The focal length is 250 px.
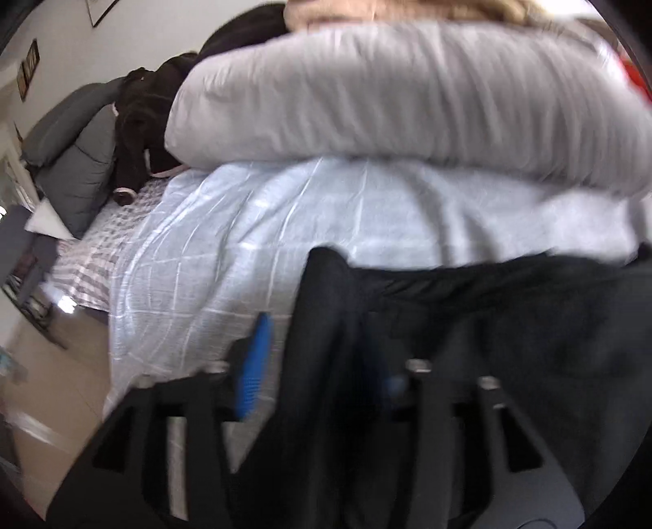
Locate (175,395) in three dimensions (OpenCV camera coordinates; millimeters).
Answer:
(-46, 44, 63)

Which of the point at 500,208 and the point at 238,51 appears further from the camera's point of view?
the point at 238,51

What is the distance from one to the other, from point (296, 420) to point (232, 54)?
1.600ft

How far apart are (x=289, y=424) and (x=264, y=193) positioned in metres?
0.290

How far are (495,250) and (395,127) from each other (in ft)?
0.529

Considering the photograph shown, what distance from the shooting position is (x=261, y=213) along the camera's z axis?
0.301m

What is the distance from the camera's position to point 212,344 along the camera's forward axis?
21.1cm

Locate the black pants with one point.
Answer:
(509,326)

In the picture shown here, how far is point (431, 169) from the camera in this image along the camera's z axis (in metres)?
0.267

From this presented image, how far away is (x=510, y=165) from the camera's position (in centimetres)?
19.2

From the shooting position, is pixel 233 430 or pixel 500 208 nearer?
pixel 233 430

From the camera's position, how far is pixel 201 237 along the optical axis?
315 millimetres

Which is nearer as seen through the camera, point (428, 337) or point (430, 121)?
point (428, 337)

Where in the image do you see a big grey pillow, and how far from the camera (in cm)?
(387, 90), 20.3 cm

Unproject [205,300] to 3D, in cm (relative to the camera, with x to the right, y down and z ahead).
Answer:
(-11.9, 4.3, 24.9)

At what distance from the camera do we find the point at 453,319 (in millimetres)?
140

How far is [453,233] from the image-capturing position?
0.681ft

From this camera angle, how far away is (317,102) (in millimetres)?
245

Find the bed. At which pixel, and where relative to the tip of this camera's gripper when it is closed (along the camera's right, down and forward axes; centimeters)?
(228,261), offset (-9.7, -3.4, 13.7)

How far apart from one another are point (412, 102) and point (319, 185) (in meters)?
0.155
